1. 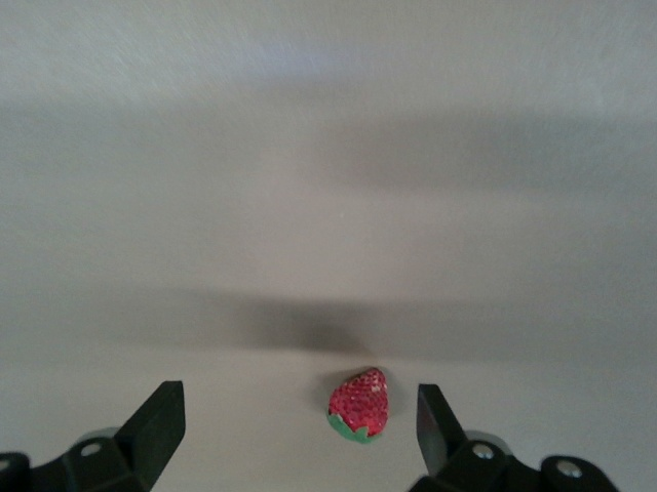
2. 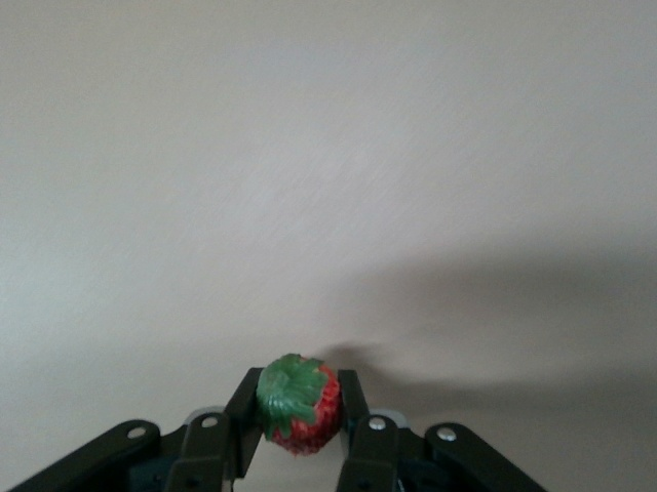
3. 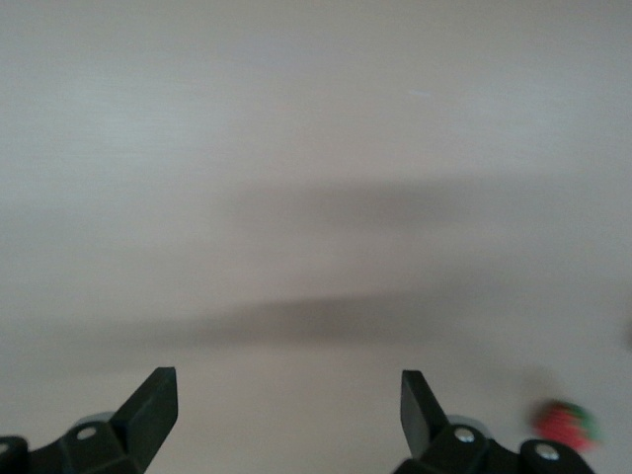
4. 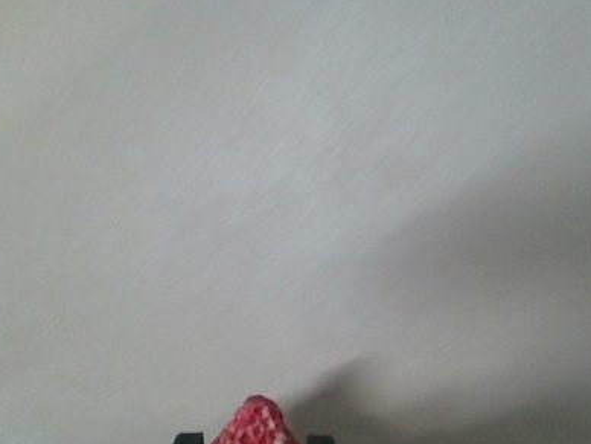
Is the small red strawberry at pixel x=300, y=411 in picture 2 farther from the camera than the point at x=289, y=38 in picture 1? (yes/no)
No.

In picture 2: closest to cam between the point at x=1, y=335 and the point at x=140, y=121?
point at x=140, y=121

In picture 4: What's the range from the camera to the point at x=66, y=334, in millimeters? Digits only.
201

